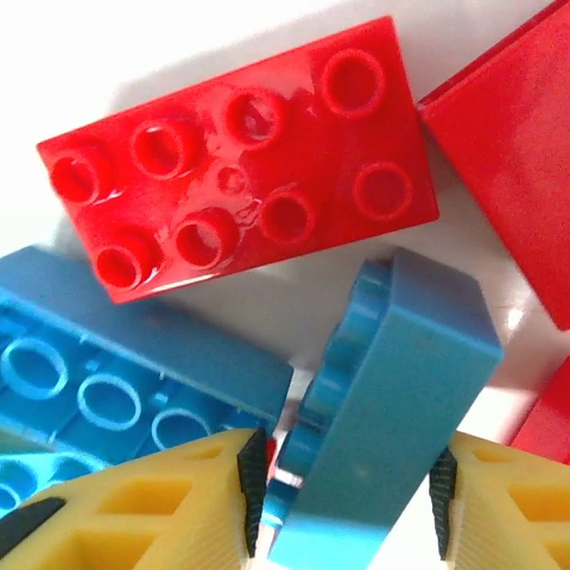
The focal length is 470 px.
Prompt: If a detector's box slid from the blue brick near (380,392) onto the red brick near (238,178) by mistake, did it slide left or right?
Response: left

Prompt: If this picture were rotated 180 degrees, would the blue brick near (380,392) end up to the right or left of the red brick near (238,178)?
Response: left

